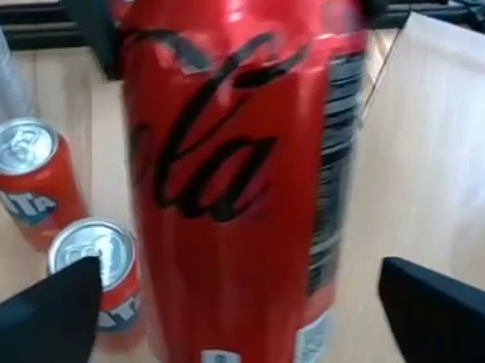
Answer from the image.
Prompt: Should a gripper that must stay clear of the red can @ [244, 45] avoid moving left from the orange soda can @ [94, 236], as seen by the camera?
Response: no

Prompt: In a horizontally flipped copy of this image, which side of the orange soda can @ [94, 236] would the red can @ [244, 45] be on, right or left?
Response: left

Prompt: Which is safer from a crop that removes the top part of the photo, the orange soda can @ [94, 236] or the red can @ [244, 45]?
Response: the orange soda can

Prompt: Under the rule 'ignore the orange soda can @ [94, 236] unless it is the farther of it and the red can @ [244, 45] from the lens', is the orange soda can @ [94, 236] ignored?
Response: no

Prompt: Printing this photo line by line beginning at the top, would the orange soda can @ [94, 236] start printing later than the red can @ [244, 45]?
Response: yes

